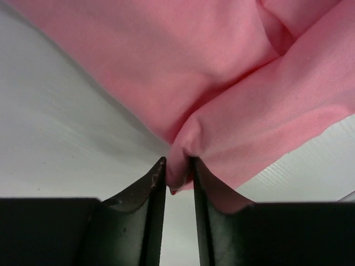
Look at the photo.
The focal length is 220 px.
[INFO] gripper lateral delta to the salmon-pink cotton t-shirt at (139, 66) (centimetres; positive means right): -1.9
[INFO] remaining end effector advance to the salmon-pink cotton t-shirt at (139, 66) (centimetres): 1.6
